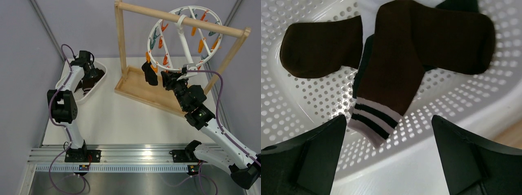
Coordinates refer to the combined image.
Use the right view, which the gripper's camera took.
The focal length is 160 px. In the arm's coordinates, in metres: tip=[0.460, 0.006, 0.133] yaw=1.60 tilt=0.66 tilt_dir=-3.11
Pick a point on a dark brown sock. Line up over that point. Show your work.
Dark brown sock: at (391, 69)
Going straight down, the gripper lands at: (390, 101)
Error right in the picture: about 0.001 m
Error up in the picture: about 0.045 m
Picture right, in the arm's axes = (cos(yaw), sin(yaw)) = (cos(1.60), sin(1.60)) = (-0.029, 1.000)
Picture up, in the arm's axes = (-sin(yaw), cos(yaw)) = (-1.000, -0.029)
Move = error right * picture right + error up * picture up = 0.001 * (-0.029, 1.000) + 0.045 * (-1.000, -0.029) = (-0.045, 0.000) m
New position = tip + move = (0.460, 0.006) + (-0.045, 0.000) = (0.415, 0.006) m
Distance to move = sqrt((-0.045)^2 + 0.000^2) = 0.045 m
Lined up to begin with (within 0.02 m)? 0.045 >= 0.02, so no
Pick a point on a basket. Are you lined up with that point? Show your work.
Basket: at (445, 101)
Going straight down, the gripper lands at: (390, 101)
Error right in the picture: about 0.079 m
Error up in the picture: about 0.000 m
Picture right, in the arm's axes = (cos(yaw), sin(yaw)) = (cos(1.60), sin(1.60)) = (-0.029, 1.000)
Picture up, in the arm's axes = (-sin(yaw), cos(yaw)) = (-1.000, -0.029)
Move = error right * picture right + error up * picture up = 0.079 * (-0.029, 1.000) + 0.000 * (-1.000, -0.029) = (-0.002, 0.079) m
New position = tip + move = (0.460, 0.006) + (-0.002, 0.079) = (0.458, 0.085) m
Distance to move = sqrt((-0.002)^2 + 0.079^2) = 0.079 m
Lined up (within 0.02 m)? 0.079 >= 0.02, so no
